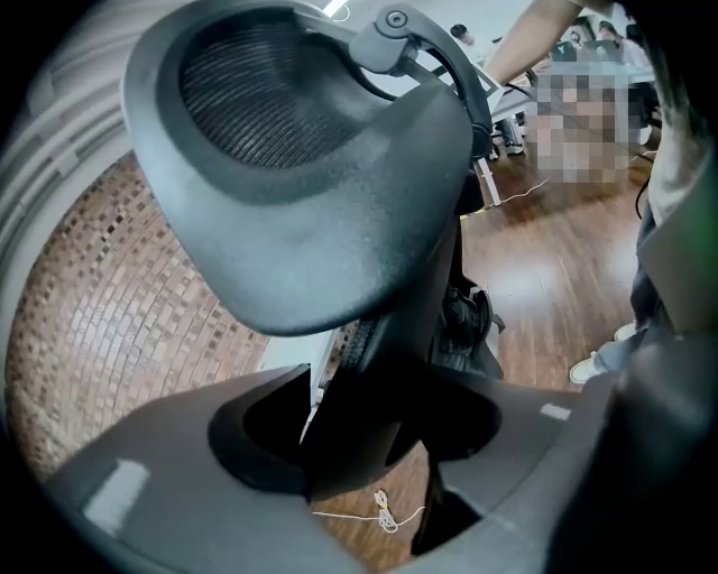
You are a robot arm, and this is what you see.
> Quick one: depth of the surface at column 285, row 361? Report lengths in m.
around 0.696 m
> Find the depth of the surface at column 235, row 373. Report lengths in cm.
around 76.0 cm
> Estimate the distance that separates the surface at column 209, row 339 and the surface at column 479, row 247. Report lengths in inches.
around 74.1 in
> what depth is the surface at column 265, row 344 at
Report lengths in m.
around 0.921 m
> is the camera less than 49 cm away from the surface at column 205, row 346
no
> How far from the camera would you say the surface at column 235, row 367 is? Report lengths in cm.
around 76.9 cm
